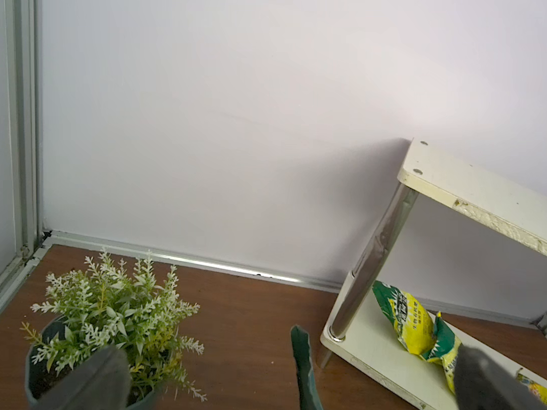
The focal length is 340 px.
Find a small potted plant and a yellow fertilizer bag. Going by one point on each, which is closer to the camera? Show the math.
Small potted plant: at (115, 308), depth ≈ 34.1 cm
Yellow fertilizer bag: at (427, 338), depth ≈ 55.1 cm
Compare the depths: 34.1 < 55.1
Closer to the camera: small potted plant
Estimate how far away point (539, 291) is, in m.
0.768
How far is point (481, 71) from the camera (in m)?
0.558
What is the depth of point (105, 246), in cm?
63.0
